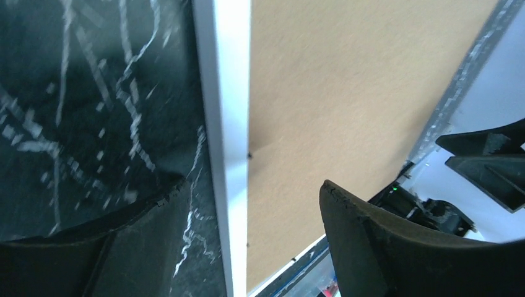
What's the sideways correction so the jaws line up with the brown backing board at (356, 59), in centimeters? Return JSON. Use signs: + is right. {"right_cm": 6.8}
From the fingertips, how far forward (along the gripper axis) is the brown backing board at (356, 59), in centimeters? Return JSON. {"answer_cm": 8.0}
